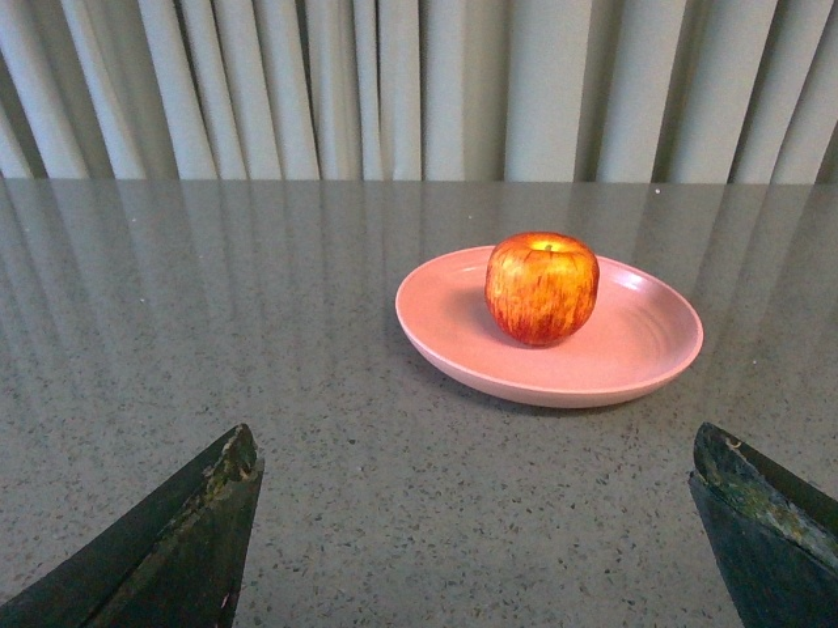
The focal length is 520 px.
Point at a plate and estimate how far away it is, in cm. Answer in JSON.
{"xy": [627, 360], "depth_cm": 32.8}
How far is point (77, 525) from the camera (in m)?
0.224
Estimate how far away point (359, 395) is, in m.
0.304
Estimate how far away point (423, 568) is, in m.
0.208
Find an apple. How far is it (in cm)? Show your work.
Location: (540, 288)
Edges: (534, 346), (548, 233)
Size in the image = √((548 − 534)² + (346 − 233)²) = 114 px
Real size ≈ 7.2 cm
Depth = focal length × real size / size in the image = 520 × 7.2 / 114 = 32.8 cm
